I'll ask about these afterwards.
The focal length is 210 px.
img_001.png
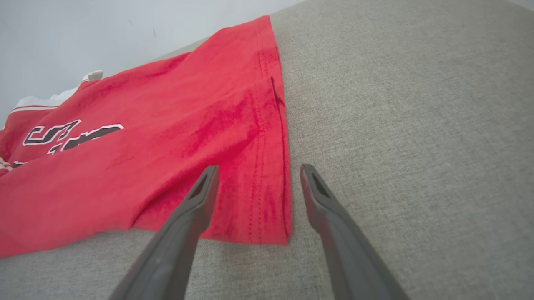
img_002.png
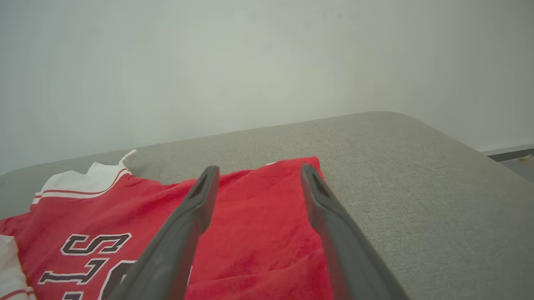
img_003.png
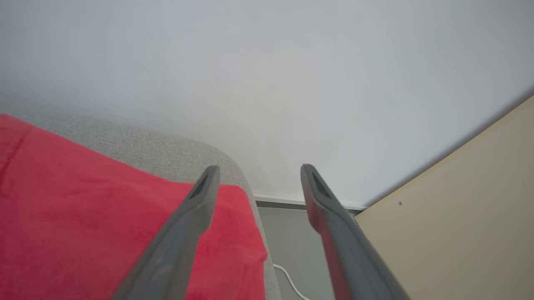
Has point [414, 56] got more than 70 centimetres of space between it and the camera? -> no
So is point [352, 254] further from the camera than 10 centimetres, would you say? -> no
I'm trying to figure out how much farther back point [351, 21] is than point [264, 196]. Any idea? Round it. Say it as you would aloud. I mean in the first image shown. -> eight centimetres
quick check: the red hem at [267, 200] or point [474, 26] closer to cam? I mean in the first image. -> the red hem at [267, 200]
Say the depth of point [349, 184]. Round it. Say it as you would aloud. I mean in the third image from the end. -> eleven centimetres
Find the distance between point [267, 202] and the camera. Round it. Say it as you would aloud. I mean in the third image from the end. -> twelve centimetres
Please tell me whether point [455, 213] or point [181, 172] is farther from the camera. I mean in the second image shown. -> point [181, 172]
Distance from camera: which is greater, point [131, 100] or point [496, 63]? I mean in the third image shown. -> point [496, 63]
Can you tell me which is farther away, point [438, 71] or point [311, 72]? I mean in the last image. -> point [438, 71]
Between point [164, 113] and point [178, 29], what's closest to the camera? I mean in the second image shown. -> point [178, 29]
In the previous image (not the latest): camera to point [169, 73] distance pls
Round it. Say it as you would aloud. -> fifty-four centimetres
